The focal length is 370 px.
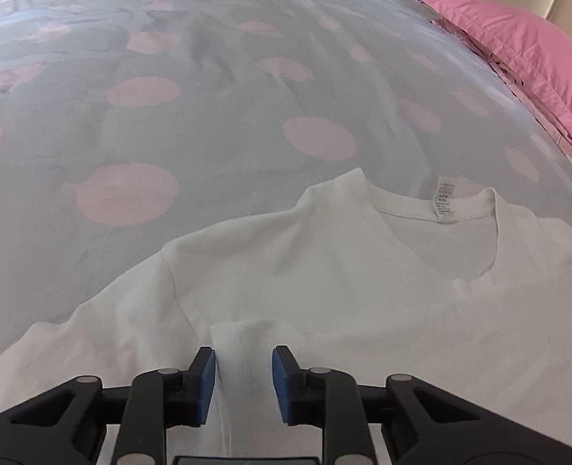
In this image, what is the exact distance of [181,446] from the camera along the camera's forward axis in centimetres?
14.3

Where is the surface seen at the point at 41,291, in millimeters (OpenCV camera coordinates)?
(-141, 32, 179)

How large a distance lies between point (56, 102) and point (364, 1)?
90.4 centimetres

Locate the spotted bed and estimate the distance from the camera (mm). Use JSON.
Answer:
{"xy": [145, 134], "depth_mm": 291}

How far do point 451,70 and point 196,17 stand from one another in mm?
487

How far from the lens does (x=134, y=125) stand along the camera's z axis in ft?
0.975

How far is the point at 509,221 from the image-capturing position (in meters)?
0.344

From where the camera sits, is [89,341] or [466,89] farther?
[466,89]

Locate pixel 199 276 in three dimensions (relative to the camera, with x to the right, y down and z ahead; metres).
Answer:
(-0.048, 0.024, 0.203)

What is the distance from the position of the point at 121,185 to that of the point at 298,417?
213 millimetres

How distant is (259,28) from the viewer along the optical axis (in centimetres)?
52.7

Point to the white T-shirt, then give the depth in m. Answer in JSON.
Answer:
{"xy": [344, 273], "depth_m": 0.241}

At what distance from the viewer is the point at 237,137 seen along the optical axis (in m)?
0.314

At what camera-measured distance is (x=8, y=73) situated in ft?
1.089

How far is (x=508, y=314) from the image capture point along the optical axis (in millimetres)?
258

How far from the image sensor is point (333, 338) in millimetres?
207

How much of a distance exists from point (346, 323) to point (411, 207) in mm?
139

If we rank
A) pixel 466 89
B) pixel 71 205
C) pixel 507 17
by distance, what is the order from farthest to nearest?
1. pixel 507 17
2. pixel 466 89
3. pixel 71 205

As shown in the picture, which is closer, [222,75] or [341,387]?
[341,387]
